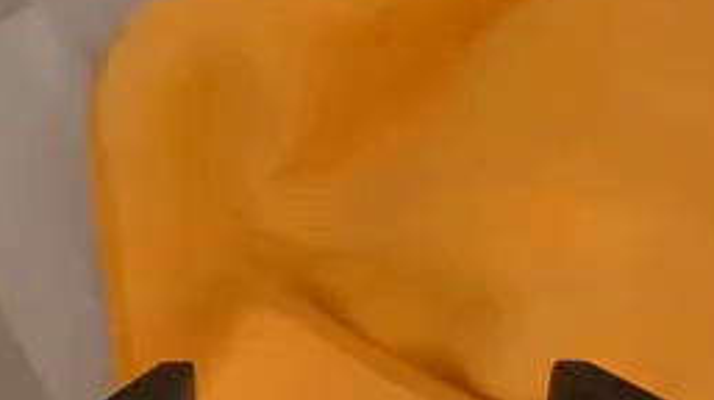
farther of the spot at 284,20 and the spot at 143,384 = the spot at 284,20
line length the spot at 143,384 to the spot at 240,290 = 105 mm
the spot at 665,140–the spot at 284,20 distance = 82 mm
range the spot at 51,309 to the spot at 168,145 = 49 mm
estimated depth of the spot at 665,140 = 189 mm
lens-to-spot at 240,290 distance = 201 mm
